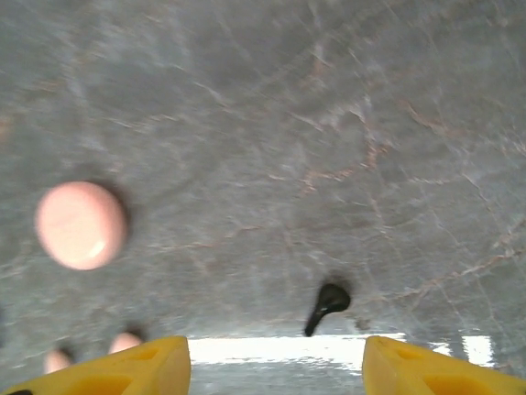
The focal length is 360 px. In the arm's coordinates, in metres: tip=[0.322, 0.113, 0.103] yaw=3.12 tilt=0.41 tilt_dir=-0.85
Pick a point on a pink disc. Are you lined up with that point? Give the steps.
Pink disc: pixel (81, 224)
Going straight down, the gripper lands at: (326, 261)
Error right in the image ≈ -0.125 m
Error up in the image ≈ 0.017 m
Image right, in the arm's axes = (cos(yaw), sin(yaw)) = (cos(3.12), sin(3.12)) = (-1.000, 0.022)
Image up, in the arm's axes = (-sin(yaw), cos(yaw)) = (-0.022, -1.000)
Move = error right · image right + error up · image up = -0.125 · (-1.000, 0.022) + 0.017 · (-0.022, -1.000) = (0.125, -0.020) m
New position = tip + move = (0.322, 0.113) + (0.125, -0.020) = (0.447, 0.093) m
Distance to move = √(0.125² + (-0.020)²) = 0.127 m
Lined up (within 0.02 m)? 0.127 ≥ 0.02, so no
